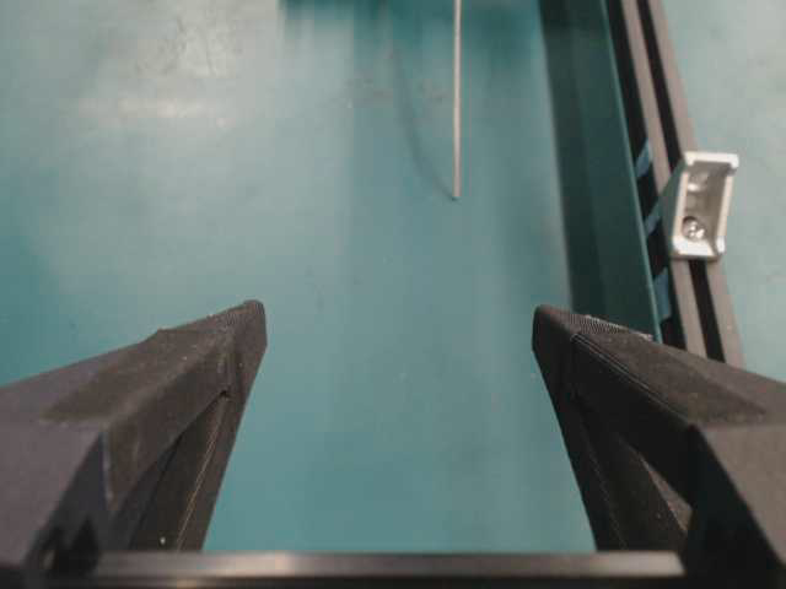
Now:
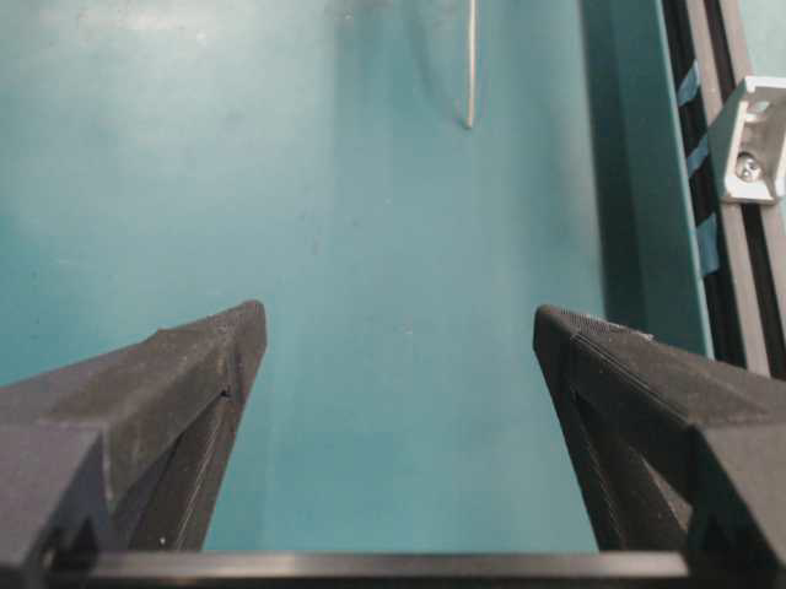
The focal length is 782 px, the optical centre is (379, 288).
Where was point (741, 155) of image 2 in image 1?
[686, 218]
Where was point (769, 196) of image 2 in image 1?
[711, 253]
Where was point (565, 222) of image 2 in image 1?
[540, 279]
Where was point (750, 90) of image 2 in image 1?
[690, 163]
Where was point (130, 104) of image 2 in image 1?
[159, 179]
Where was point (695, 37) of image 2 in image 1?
[647, 121]
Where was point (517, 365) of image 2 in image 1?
[499, 402]
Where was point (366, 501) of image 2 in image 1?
[366, 521]
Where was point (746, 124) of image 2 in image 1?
[689, 192]
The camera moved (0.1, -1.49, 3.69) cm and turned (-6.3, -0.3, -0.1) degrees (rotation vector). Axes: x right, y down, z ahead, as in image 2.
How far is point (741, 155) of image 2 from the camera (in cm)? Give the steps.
In image 1: (686, 218)
Lens distortion: small
Without the rotation = (686, 218) rotated by (6.3, 0.3, 0.1) degrees = (696, 130)
Parallax in x = 696 - 741 = -45 px
Pixels from centre = 696 - 379 = 317 px
Depth = (focal length × move right - pixels from centre × move ahead) / parallax = (782 × 0.1 - 317 × 3.69) / (-45) = (78.2 - 1169.73) / (-45) = -1091.53 / (-45) = 24.3 cm
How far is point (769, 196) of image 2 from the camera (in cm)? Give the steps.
In image 1: (711, 253)
Lens distortion: small
Without the rotation = (711, 253) rotated by (6.3, 0.3, 0.1) degrees = (720, 166)
Parallax in x = 720 - 769 = -49 px
Pixels from centre = 720 - 379 = 341 px
Depth = (focal length × move right - pixels from centre × move ahead) / parallax = (782 × 0.1 - 341 × 3.69) / (-49) = (78.2 - 1258.29) / (-49) = -1180.09 / (-49) = 24.1 cm
